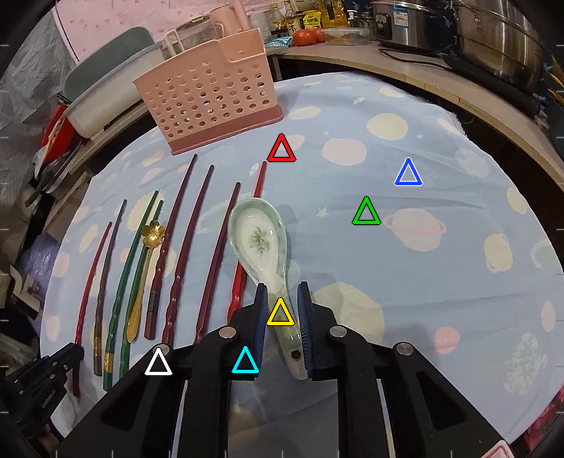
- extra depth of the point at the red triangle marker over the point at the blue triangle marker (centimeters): 5.9
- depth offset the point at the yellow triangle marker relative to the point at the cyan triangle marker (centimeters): 5.7
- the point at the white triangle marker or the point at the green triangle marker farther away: point at the green triangle marker
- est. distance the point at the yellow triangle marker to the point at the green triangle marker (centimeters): 10.1
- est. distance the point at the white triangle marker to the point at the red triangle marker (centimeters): 23.3
